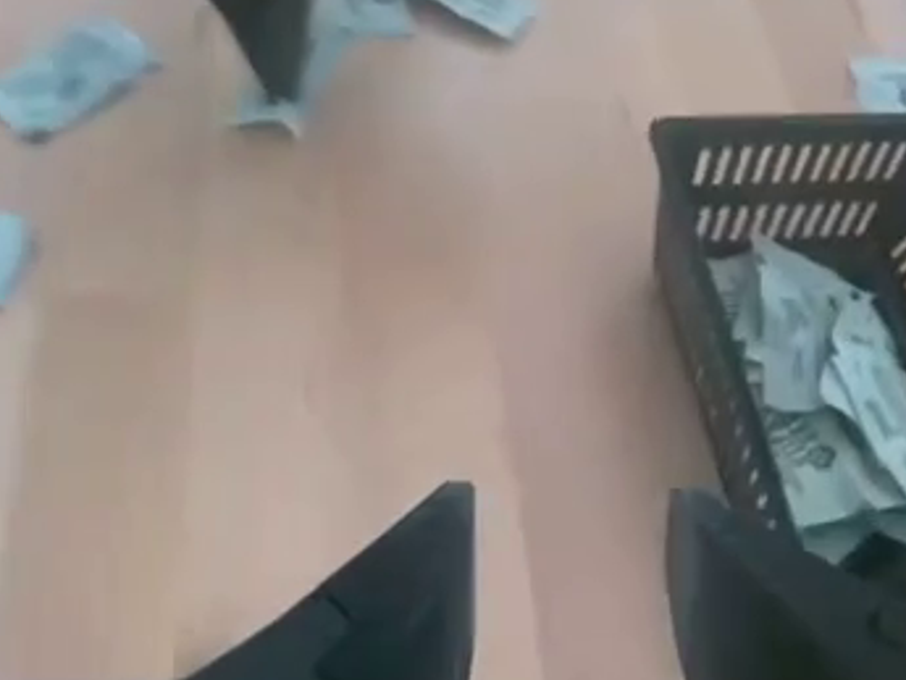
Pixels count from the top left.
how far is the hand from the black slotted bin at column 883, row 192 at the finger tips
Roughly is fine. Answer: 24 cm
